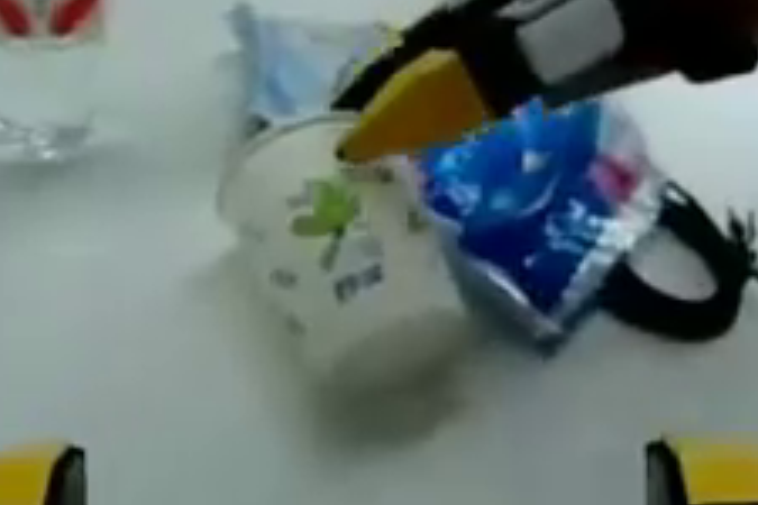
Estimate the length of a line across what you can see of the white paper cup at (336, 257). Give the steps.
Real size ≈ 6.0 cm
Edge pixels: (268, 295), (424, 209)
Apparent size = √((424 − 268)² + (295 − 209)²) = 178 px
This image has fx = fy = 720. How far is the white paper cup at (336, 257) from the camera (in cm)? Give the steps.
Depth = focal length × real size ÷ apparent size = 720 × 6.0 ÷ 178 = 24.3 cm
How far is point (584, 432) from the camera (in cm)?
24.9
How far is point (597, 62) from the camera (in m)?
0.223
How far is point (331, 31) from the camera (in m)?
0.427
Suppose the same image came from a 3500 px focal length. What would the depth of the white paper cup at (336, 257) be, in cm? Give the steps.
Depth = focal length × real size ÷ apparent size = 3500 × 6.0 ÷ 178 = 118.0 cm
